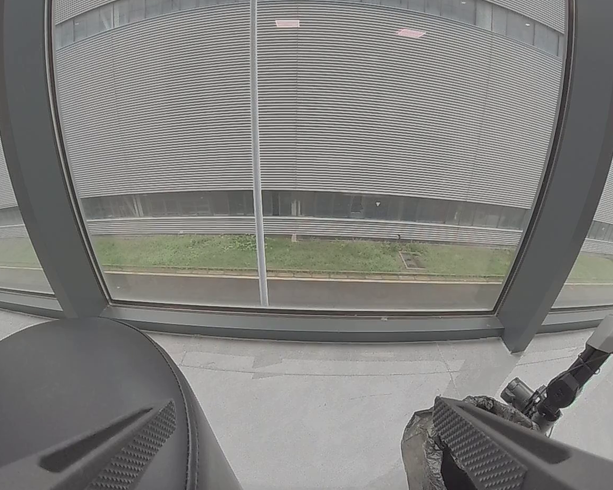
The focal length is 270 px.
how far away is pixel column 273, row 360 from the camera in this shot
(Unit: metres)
It's 0.733 metres away.
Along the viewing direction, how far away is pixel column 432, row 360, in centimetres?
Close to 73.6 centimetres.
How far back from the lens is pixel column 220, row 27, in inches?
Looks like 20.7 inches.
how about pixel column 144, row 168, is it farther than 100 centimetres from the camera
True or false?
false
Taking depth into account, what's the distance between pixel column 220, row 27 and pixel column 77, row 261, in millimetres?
I'd say 775 millimetres.
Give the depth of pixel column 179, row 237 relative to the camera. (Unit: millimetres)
Roughly 756 millimetres from the viewpoint.
